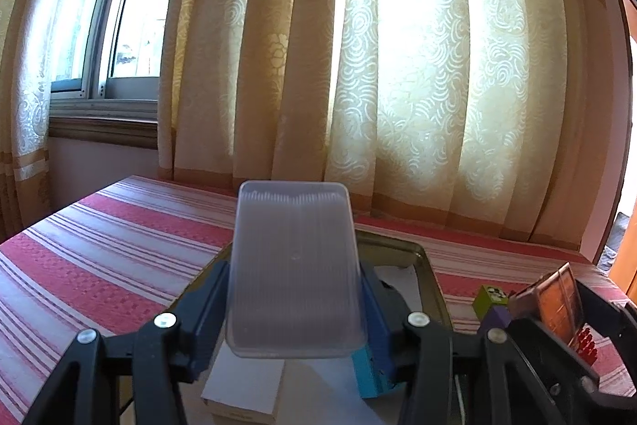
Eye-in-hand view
If the white box seen at (242, 389) were pushed to the green block seen at (491, 296), would it move closer to the viewer or farther from the viewer?
1: closer 2: farther
-> 2
What vertical direction in the picture is the white box seen at (242, 389) from the frosted plastic lid, up or down?
1: down 2: up
-> 1
Imagine sliding the purple block seen at (498, 316) to where the frosted plastic lid seen at (295, 302) is: how far left/right, up/down and forward/back does it go, by the camera's axes?
1: 0.199 meters left, 0.078 meters up, 0.098 meters back 2: 0.199 meters right, 0.078 meters down, 0.098 meters back 3: 0.199 meters left, 0.078 meters down, 0.098 meters back 4: 0.199 meters right, 0.078 meters up, 0.098 meters back
-> 1
